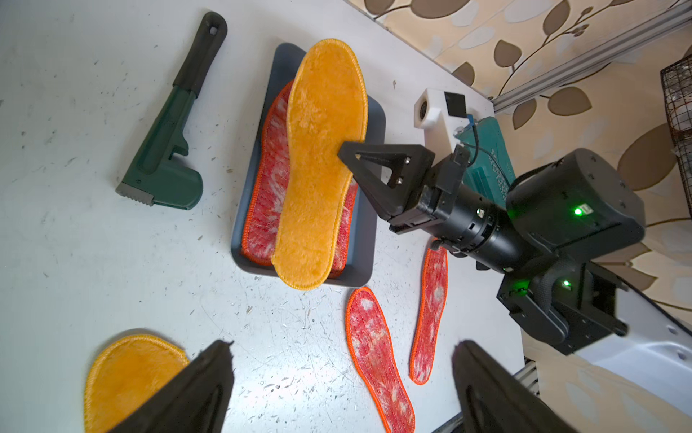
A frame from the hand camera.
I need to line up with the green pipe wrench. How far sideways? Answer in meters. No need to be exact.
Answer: 0.18 m left
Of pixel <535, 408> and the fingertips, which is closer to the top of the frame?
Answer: the fingertips
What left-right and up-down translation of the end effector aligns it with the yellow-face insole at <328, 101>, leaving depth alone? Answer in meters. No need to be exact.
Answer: 0.02 m left / 0.07 m up
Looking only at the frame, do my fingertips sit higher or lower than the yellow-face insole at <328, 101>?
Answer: lower
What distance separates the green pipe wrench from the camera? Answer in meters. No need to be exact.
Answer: 0.23 m
